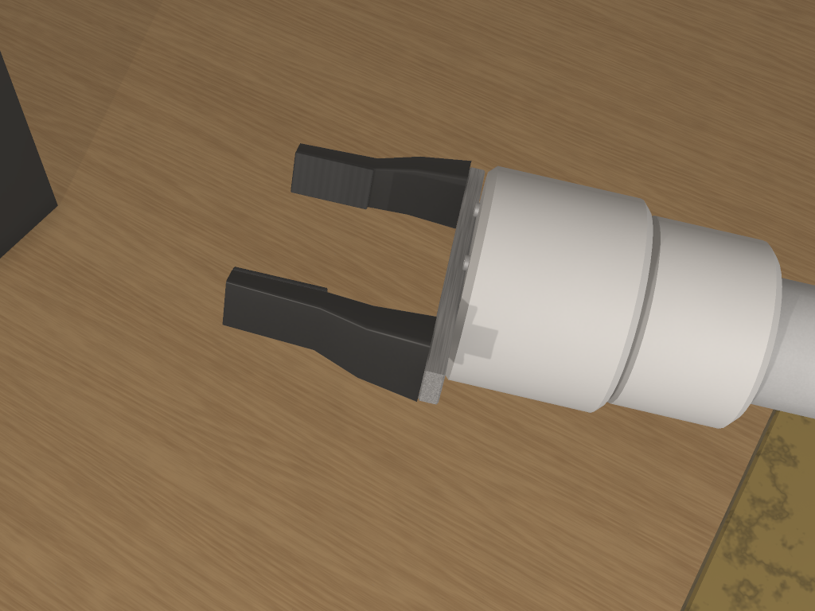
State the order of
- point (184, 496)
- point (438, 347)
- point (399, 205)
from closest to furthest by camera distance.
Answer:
point (438, 347), point (399, 205), point (184, 496)

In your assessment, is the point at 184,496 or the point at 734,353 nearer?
the point at 734,353

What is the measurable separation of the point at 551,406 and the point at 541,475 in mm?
121

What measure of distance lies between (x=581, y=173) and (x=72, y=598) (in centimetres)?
112.8

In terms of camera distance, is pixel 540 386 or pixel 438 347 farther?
pixel 540 386

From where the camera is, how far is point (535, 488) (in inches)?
60.33

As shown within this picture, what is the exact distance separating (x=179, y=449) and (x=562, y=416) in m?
0.588

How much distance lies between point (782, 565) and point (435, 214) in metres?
0.312

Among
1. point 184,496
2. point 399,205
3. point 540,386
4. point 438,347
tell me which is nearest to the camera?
point 438,347

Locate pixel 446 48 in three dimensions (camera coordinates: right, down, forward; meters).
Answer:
(0.080, -0.523, 2.106)

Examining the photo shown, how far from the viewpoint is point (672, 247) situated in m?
0.319

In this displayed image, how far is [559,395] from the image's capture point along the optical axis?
32.8 centimetres

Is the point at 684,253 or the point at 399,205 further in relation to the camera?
the point at 399,205

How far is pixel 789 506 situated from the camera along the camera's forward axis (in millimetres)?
579

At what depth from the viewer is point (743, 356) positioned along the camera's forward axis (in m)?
0.312

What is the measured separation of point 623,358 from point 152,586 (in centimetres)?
125.0

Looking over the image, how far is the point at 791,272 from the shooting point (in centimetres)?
178.6

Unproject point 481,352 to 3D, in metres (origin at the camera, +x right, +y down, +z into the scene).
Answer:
(0.023, 0.014, 0.318)

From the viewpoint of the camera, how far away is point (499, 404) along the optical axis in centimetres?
161.6

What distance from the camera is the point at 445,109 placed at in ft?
6.567

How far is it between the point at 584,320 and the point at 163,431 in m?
1.346

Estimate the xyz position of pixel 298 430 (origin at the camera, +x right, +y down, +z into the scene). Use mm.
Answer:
(-166, 192, 1579)

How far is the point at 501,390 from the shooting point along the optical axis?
1.104ft
